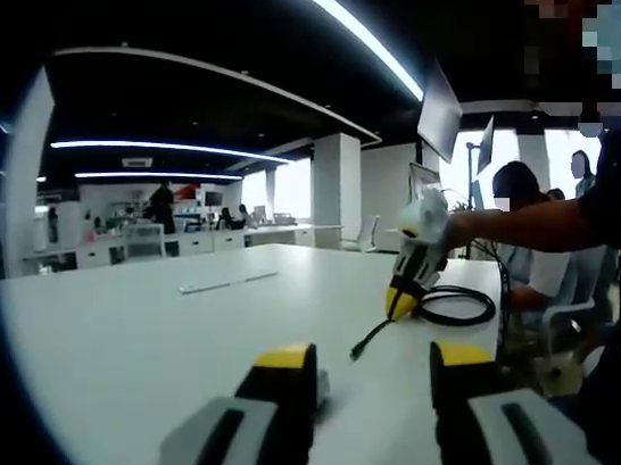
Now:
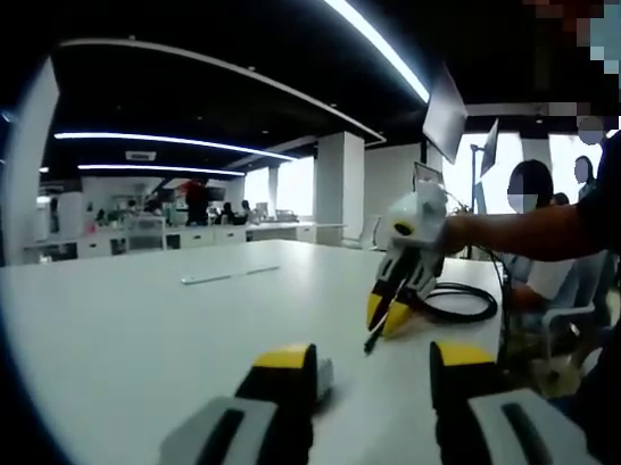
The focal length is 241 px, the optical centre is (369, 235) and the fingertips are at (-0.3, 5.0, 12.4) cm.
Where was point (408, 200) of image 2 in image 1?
[413, 206]
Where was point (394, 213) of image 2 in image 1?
[401, 219]
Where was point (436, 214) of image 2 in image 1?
[437, 220]
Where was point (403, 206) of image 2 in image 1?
[408, 212]
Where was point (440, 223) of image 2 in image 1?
[441, 226]
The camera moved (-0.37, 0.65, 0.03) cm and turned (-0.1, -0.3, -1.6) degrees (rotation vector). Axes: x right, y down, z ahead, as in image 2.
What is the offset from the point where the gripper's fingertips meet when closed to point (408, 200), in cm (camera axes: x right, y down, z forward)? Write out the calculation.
Same point in image 1: (413, 206)
Lens distortion: small
With the camera's turn undone = (413, 206) rotated by (0.1, 0.3, 1.6) degrees = (415, 207)
Disparity in x = 415 - 408 = 7 px, too small to triangulate
Estimated depth: about 30.4 cm
Right of the camera: about 5.1 cm
Down from the camera: about -4.4 cm
Offset = (right, down, depth) - fingertips = (5.1, -4.4, 30.4) - (-0.3, 5.0, 12.4) = (5.4, -9.4, 18.0) cm
Is that point where the fingertips would close? no
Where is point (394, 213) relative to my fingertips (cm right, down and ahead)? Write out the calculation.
Same point in image 1: (401, 219)
Lens distortion: small
With the camera's turn undone = (401, 219) rotated by (0.1, 0.3, 1.6) degrees = (403, 219)
Disparity in x = 403 - 394 = 9 px, too small to triangulate
Estimated depth: about 30.8 cm
Right of the camera = (x - centre x) * depth / focal length = (394 - 369) * 30.8 / 241 = 3.2 cm
Down from the camera = (y - centre y) * depth / focal length = (213 - 235) * 30.8 / 241 = -2.8 cm
Offset = (right, down, depth) - fingertips = (3.2, -2.8, 30.8) - (-0.3, 5.0, 12.4) = (3.5, -7.8, 18.4) cm
Is that point where the fingertips would close? no
